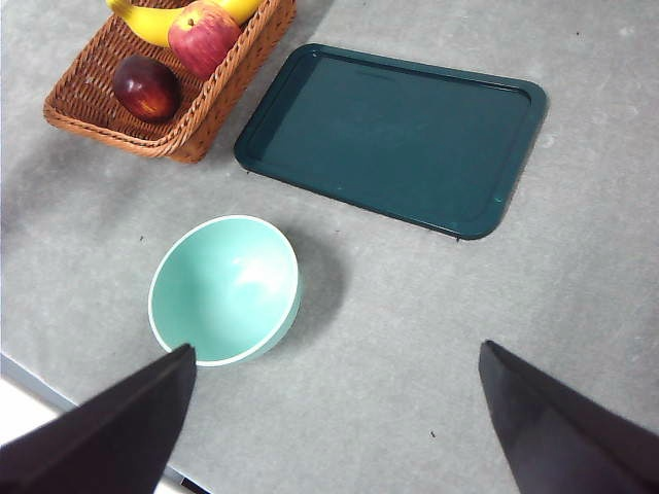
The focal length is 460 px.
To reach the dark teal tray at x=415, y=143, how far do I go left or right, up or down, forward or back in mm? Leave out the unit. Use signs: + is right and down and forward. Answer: (+71, -5, +327)
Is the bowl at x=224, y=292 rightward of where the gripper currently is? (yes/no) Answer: no
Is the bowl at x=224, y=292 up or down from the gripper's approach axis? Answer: down
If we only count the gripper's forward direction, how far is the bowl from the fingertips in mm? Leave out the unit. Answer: 256
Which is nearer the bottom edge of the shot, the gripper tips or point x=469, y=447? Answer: point x=469, y=447
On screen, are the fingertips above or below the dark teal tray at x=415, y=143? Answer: below
